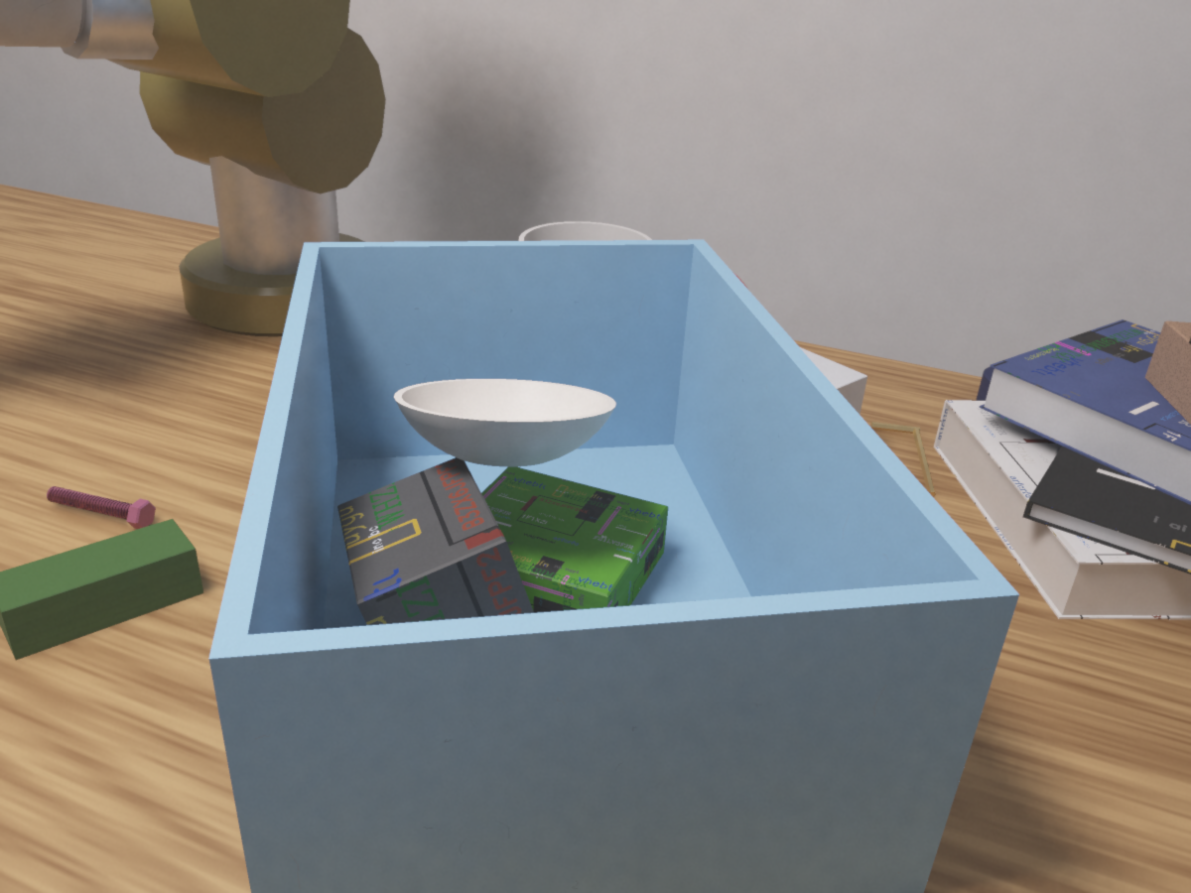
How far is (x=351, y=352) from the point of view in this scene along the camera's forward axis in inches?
19.77

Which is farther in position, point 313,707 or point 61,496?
point 61,496

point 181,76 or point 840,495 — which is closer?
point 840,495

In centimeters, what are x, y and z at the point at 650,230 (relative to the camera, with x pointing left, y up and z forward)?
(-5.5, 21.6, 99.4)

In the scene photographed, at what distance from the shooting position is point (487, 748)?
0.251m

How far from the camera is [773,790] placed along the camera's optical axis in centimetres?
27.8

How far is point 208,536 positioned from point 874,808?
0.325 meters

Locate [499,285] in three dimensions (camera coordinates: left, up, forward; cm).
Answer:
(4.8, 8.1, 49.9)

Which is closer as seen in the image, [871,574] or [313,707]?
[313,707]

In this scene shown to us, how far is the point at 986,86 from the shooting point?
824mm

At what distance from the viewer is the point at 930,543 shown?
0.287m

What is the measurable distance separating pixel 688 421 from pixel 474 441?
0.610ft

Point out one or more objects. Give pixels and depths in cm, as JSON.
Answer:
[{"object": "bolt", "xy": [105, 506], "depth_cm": 47.1}, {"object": "block", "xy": [96, 586], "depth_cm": 39.7}]

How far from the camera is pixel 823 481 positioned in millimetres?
360

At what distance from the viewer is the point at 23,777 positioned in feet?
1.114

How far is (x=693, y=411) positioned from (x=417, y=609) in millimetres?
227

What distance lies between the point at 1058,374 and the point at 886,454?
0.823 feet

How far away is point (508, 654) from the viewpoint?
237 millimetres
